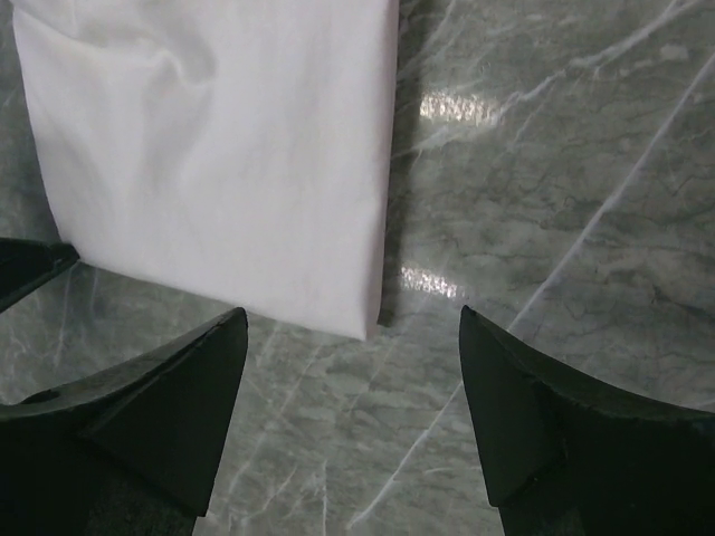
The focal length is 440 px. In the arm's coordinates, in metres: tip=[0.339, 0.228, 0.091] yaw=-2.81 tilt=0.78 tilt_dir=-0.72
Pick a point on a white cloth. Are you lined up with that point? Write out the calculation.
White cloth: pixel (215, 133)
Spot straight below the gripper: (426, 272)
Error right in the picture: about -0.105 m
Error up in the picture: about 0.069 m
Picture right, in the arm's axes = (cos(yaw), sin(yaw)) = (cos(-2.81), sin(-2.81)) = (-0.946, -0.326)
Picture up, in the arm's axes = (-sin(yaw), cos(yaw)) = (0.326, -0.946)
Move = error right * picture right + error up * picture up = -0.105 * (-0.946, -0.326) + 0.069 * (0.326, -0.946) = (0.122, -0.031) m
New position = tip + move = (0.339, 0.228) + (0.122, -0.031) = (0.461, 0.197) m
Distance to move = sqrt(0.122^2 + (-0.031)^2) = 0.126 m
Lined up (within 0.02 m)? 0.126 >= 0.02, so no
